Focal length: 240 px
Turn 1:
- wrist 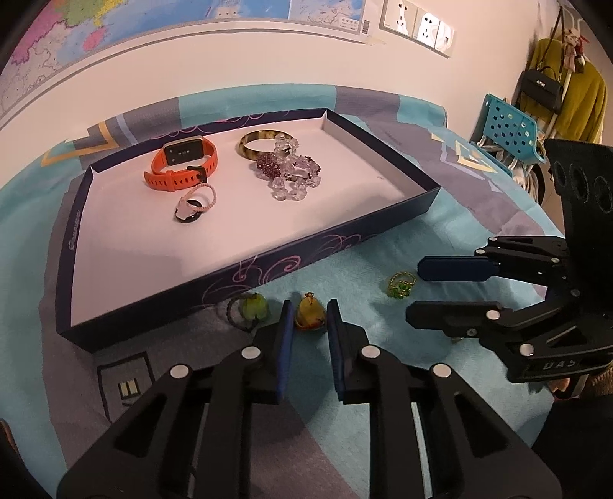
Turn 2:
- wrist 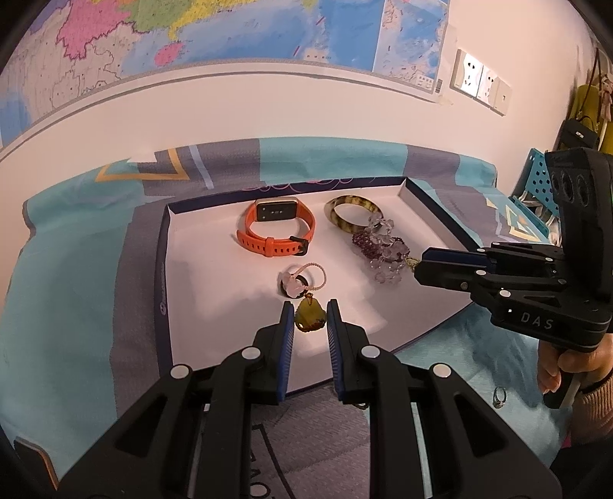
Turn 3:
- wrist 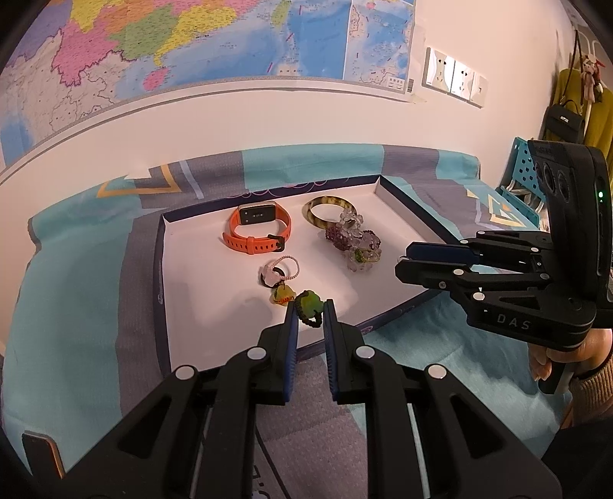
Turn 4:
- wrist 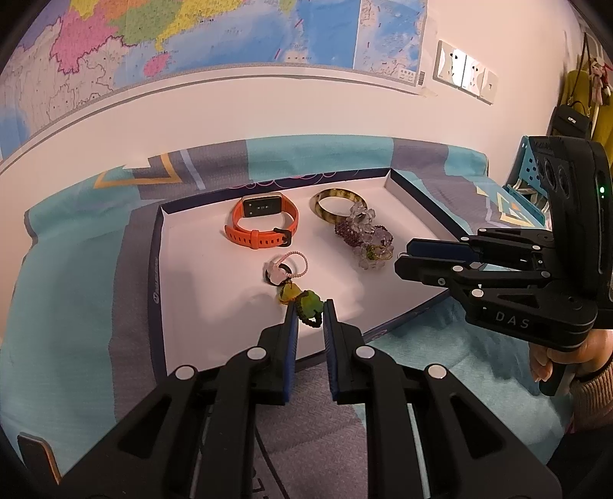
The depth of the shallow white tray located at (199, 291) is 17.6 cm.
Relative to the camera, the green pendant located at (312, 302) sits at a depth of 12.8 cm.
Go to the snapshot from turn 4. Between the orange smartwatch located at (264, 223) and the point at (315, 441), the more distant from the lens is the orange smartwatch located at (264, 223).
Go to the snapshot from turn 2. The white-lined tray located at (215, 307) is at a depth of 16.3 cm.
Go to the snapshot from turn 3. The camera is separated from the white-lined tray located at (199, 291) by 19.2 cm.
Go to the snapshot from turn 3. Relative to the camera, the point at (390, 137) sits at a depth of 40.4 cm.
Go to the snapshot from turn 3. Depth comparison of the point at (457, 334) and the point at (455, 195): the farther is the point at (455, 195).
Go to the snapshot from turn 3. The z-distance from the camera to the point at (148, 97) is 21.5 cm.
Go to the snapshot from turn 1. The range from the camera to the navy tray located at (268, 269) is 12.6 cm.
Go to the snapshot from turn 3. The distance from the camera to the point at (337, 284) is 21.4 cm.
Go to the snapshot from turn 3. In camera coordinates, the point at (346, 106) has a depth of 33.8 cm.
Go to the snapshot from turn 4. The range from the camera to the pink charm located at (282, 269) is 19.5 cm.
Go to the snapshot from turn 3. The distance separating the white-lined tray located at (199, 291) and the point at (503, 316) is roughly 22.2 cm.
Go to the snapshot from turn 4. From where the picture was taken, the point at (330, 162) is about 35.6 cm away.
